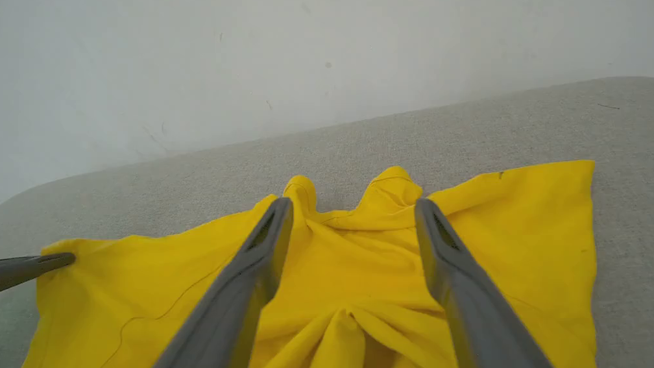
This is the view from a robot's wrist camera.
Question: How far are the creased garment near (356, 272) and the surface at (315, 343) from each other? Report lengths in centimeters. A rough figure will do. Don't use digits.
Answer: five centimetres

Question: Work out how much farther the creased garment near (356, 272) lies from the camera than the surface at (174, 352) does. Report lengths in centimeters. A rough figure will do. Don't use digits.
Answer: sixteen centimetres

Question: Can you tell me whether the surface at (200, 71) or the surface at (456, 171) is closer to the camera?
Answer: the surface at (456, 171)

